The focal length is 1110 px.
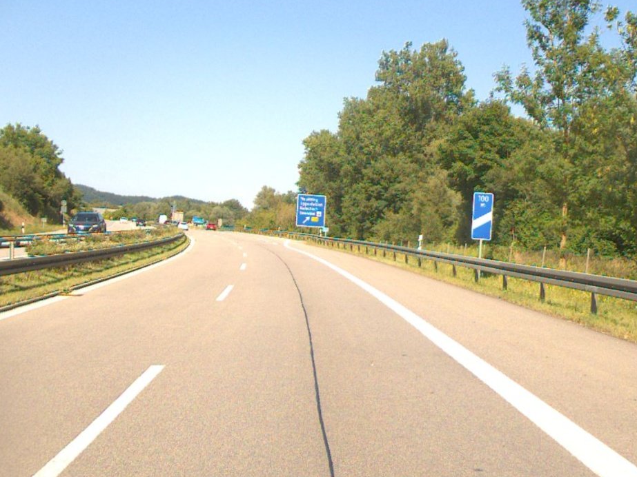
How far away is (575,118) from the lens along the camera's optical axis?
153ft

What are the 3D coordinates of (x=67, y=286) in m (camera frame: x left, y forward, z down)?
(5.90, 26.36, 1.08)

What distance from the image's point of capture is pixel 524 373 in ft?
38.3

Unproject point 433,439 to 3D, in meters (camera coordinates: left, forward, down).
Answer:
(-0.84, 8.11, 1.39)

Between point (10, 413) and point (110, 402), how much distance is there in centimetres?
93

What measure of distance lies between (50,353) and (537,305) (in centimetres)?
1120

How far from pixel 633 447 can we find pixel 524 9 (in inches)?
1608

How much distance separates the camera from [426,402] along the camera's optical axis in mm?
9749

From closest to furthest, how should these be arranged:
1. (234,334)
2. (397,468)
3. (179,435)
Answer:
1. (397,468)
2. (179,435)
3. (234,334)

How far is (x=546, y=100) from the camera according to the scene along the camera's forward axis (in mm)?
48066

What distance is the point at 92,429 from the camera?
8498 mm

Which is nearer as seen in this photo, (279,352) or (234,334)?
(279,352)

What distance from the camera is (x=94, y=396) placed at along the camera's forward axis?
10122 millimetres

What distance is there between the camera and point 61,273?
29237mm

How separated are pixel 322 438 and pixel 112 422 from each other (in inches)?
72.0

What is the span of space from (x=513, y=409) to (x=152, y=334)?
7.75m

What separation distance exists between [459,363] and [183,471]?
6015 mm

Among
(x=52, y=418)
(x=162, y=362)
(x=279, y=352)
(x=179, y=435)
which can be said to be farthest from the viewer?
(x=279, y=352)

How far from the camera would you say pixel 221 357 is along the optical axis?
13.2 meters

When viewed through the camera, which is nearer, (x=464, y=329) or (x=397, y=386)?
(x=397, y=386)

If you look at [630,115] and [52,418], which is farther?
[630,115]

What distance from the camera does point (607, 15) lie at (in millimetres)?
37557

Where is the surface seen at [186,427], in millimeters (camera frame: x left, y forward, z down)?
(1011, 8620, 1389)
